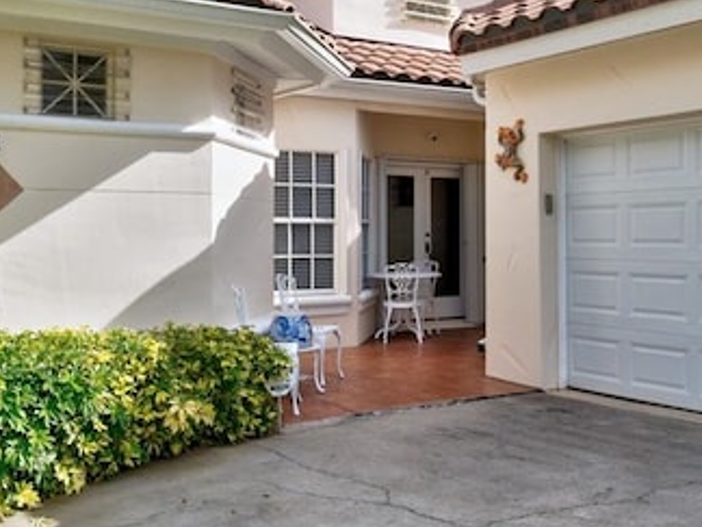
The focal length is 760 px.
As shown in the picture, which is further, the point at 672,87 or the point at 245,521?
the point at 672,87

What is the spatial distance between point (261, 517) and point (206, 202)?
10.6ft

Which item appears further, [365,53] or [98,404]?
[365,53]

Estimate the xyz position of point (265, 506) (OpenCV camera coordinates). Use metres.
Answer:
(-0.57, 1.59, 5.06)

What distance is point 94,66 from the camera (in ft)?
21.7

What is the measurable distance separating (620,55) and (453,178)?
5.91m

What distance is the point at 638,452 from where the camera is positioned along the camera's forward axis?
20.9 feet

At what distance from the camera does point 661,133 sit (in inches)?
306

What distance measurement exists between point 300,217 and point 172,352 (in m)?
5.33

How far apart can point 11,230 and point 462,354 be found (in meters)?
6.67

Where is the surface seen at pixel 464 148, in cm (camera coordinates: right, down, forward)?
(198, -204, 1351)

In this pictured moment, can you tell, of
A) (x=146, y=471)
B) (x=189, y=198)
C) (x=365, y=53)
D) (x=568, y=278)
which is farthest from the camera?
(x=365, y=53)

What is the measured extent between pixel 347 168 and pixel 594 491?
6993 mm

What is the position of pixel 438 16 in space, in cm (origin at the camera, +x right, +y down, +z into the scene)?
(154, -441, 1351)

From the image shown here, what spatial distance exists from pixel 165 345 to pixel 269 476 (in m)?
1.31

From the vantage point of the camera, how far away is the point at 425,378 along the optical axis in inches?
369

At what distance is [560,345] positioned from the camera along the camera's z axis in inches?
345

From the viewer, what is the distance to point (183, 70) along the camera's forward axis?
6.92 meters

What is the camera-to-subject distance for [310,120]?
11.1m

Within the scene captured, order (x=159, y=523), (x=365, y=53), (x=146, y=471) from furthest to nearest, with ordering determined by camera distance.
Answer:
1. (x=365, y=53)
2. (x=146, y=471)
3. (x=159, y=523)

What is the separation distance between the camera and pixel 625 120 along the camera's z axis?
7.80 metres

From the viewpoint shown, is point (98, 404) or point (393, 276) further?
point (393, 276)

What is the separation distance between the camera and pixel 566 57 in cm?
819
